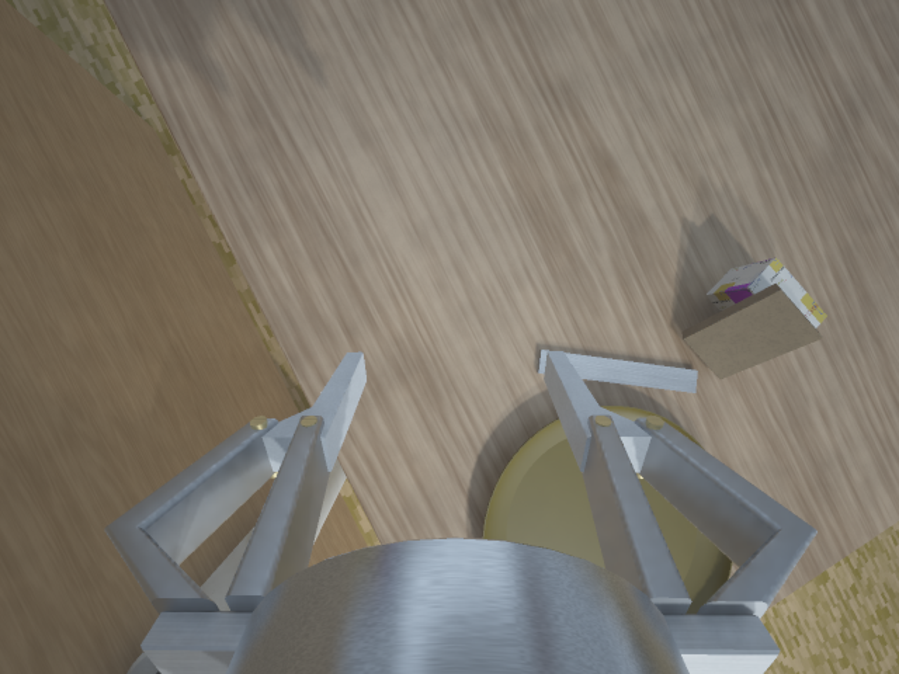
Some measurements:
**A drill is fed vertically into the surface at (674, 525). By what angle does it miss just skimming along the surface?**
~90°

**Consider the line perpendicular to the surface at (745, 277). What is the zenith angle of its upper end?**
~89°

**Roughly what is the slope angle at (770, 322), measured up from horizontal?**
~46°

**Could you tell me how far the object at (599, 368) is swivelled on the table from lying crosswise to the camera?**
~7°

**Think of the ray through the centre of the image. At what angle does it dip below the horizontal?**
~83°

